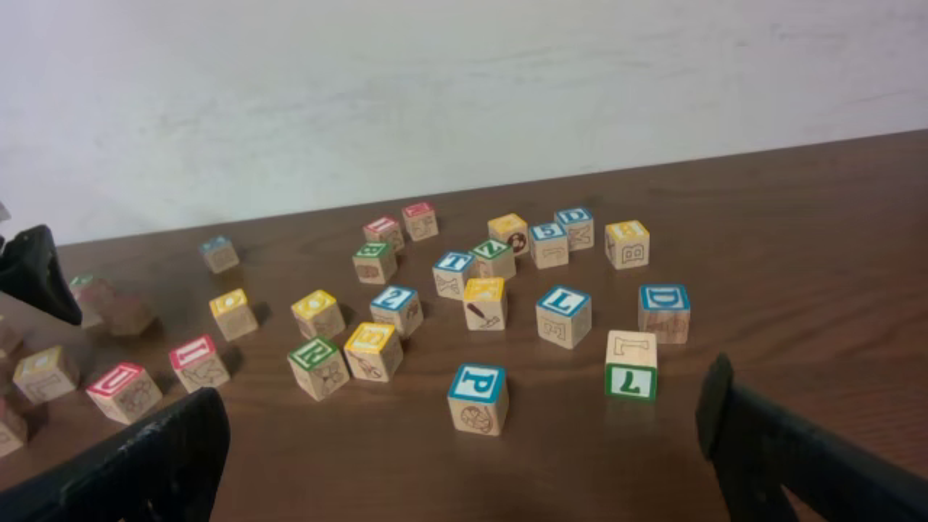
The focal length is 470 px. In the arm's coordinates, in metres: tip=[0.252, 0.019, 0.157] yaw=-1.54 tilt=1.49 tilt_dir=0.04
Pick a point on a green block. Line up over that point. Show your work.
Green block: pixel (630, 379)
Where the gripper would land: below the image
Error right in the image ~ 0.080 m
Error up in the image ~ 0.152 m
Image right, in the arm's axes = (cos(yaw), sin(yaw)) = (cos(-1.54), sin(-1.54)) = (0.031, -1.000)
Image up, in the arm's axes = (-sin(yaw), cos(yaw)) = (1.000, 0.031)
Move = error right * image right + error up * image up = 0.080 * (0.031, -1.000) + 0.152 * (1.000, 0.031) = (0.154, -0.075) m
New position = tip + move = (0.252, 0.019) + (0.154, -0.075) = (0.406, -0.056) m
Distance to move = sqrt(0.154**2 + (-0.075)**2) = 0.171 m
Lined up before the move (within 0.02 m)? 0.171 >= 0.02, so no
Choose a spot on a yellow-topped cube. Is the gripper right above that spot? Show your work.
Yellow-topped cube: pixel (627, 234)
Where the gripper would land: below the image
Error right in the image ~ 0.123 m
Error up in the image ~ 0.304 m
Image right, in the arm's axes = (cos(yaw), sin(yaw)) = (cos(-1.54), sin(-1.54)) = (0.031, -1.000)
Image up, in the arm's axes = (-sin(yaw), cos(yaw)) = (1.000, 0.031)
Move = error right * image right + error up * image up = 0.123 * (0.031, -1.000) + 0.304 * (1.000, 0.031) = (0.308, -0.114) m
New position = tip + move = (0.252, 0.019) + (0.308, -0.114) = (0.560, -0.095) m
Distance to move = sqrt(0.308**2 + (-0.114)**2) = 0.328 m
Lined up (within 0.02 m)? 0.328 >= 0.02, so no
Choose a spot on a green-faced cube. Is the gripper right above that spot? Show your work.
Green-faced cube: pixel (316, 361)
Where the gripper would land: below the image
Error right in the image ~ -0.125 m
Error up in the image ~ 0.187 m
Image right, in the arm's axes = (cos(yaw), sin(yaw)) = (cos(-1.54), sin(-1.54)) = (0.031, -1.000)
Image up, in the arm's axes = (-sin(yaw), cos(yaw)) = (1.000, 0.031)
Move = error right * image right + error up * image up = -0.125 * (0.031, -1.000) + 0.187 * (1.000, 0.031) = (0.183, 0.131) m
New position = tip + move = (0.252, 0.019) + (0.183, 0.131) = (0.435, 0.150) m
Distance to move = sqrt(0.183**2 + 0.131**2) = 0.225 m
Lined up (within 0.02 m)? 0.225 >= 0.02, so no
